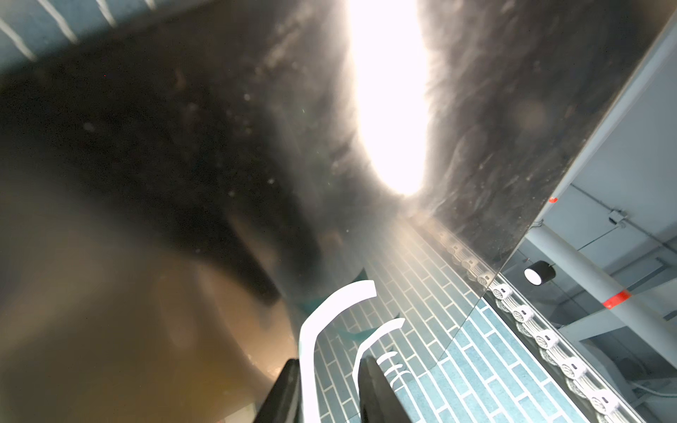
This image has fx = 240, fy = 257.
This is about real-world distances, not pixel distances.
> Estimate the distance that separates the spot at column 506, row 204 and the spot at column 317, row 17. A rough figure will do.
11 centimeters.
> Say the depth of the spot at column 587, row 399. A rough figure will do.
61 centimeters.
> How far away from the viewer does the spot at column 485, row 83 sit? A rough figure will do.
6 centimeters.
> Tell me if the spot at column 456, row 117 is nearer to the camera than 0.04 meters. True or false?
False.
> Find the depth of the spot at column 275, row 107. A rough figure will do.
4 centimeters.
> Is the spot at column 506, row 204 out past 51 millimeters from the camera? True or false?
True.
